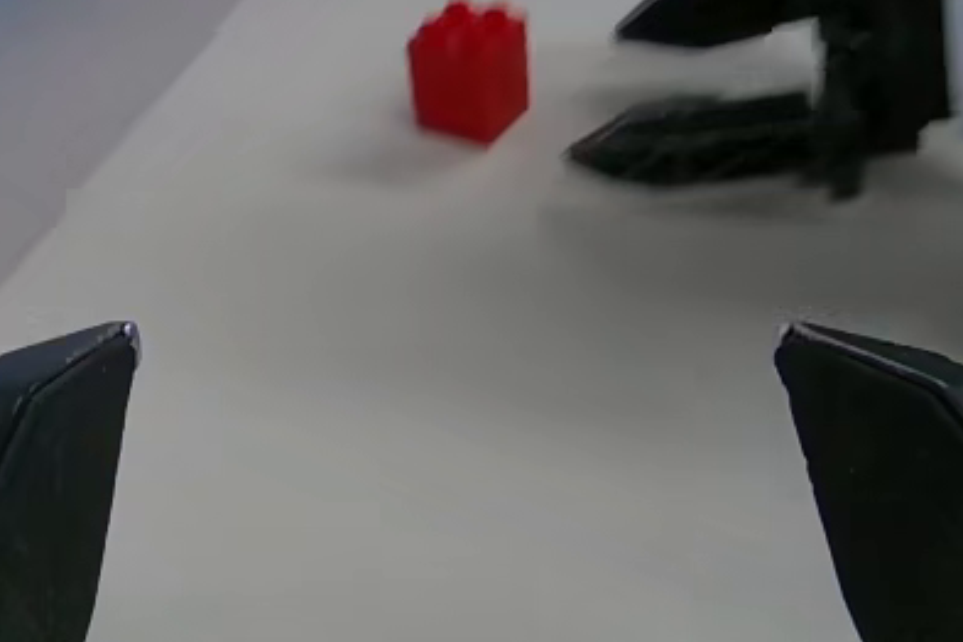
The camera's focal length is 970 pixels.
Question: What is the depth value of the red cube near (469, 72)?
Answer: Approximately 32.7 cm.

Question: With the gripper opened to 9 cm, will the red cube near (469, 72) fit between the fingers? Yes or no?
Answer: Yes.

